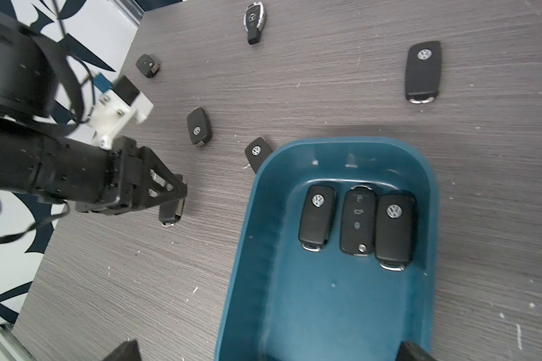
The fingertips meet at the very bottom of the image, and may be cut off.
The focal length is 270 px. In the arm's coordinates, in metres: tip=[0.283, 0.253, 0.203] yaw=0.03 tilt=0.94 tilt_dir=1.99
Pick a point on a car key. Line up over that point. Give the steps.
Car key: pixel (357, 224)
Going straight down, the gripper lands at: (370, 330)
Offset right in the image ≈ 0.003 m
Offset up in the image ≈ 0.092 m
Image right, in the arm's axes = (cos(yaw), sin(yaw)) = (cos(0.03), sin(0.03)) = (1.000, 0.030)
Image up, in the arm's axes = (-sin(yaw), cos(yaw)) = (-0.030, 1.000)
Move = offset right × image right + offset up × image up = 0.003 × (1.000, 0.030) + 0.092 × (-0.030, 1.000) = (0.000, 0.092) m
Goal = tip + move = (0.283, 0.253) + (0.000, 0.092) = (0.283, 0.345) m
Distance to move = √(0.000² + 0.092²) = 0.092 m
Lined up before the move (within 0.02 m)? 0.092 ≥ 0.02, so no
